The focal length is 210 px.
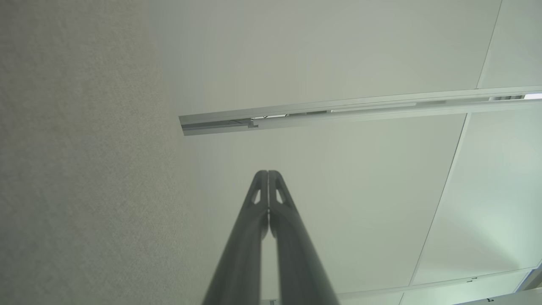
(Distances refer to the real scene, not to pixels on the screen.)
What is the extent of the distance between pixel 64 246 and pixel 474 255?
162.5 cm

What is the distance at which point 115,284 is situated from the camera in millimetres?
176

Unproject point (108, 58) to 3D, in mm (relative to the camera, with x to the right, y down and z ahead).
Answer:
(-160, -99, 196)

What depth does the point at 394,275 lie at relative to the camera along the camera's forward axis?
107.5cm

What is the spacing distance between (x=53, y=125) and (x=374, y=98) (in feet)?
2.487

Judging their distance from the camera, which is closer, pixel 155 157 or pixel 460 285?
pixel 155 157

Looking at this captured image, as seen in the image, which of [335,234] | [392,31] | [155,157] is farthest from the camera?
[335,234]

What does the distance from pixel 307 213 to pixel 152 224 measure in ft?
2.322

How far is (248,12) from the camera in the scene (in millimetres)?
561

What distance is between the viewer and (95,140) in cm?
17.1

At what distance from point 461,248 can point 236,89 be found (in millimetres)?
1349

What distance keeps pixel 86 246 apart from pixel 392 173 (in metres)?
0.903

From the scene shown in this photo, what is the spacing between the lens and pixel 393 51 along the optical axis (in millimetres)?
625

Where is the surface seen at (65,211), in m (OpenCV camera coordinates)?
(-0.147, 0.037, 0.140)

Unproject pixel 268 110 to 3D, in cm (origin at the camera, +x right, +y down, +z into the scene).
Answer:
(-1.1, -16.1, 68.2)

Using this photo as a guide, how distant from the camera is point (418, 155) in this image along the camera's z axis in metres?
0.785

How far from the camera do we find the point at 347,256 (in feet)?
3.256

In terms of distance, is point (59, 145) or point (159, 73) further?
point (159, 73)

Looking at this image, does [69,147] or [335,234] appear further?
[335,234]

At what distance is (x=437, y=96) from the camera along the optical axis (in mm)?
698

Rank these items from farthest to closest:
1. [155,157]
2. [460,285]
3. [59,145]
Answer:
[460,285]
[155,157]
[59,145]

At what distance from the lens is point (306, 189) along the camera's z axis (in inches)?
32.39

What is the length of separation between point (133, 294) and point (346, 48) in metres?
0.718
